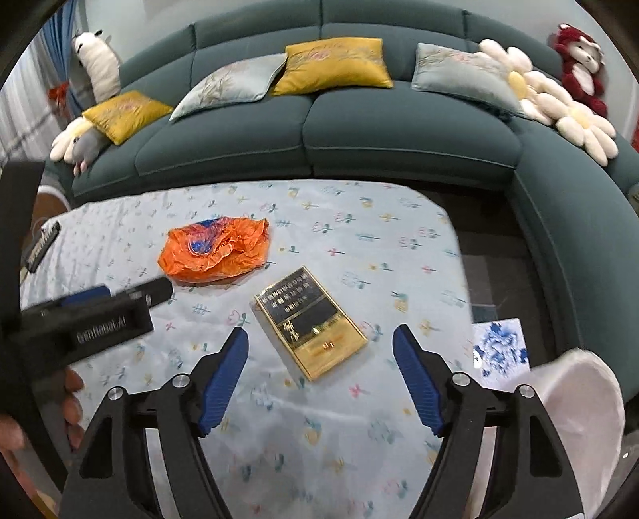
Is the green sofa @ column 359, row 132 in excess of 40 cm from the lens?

yes

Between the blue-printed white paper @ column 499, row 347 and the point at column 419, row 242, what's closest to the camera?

point at column 419, row 242

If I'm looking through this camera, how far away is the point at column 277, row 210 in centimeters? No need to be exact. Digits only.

30

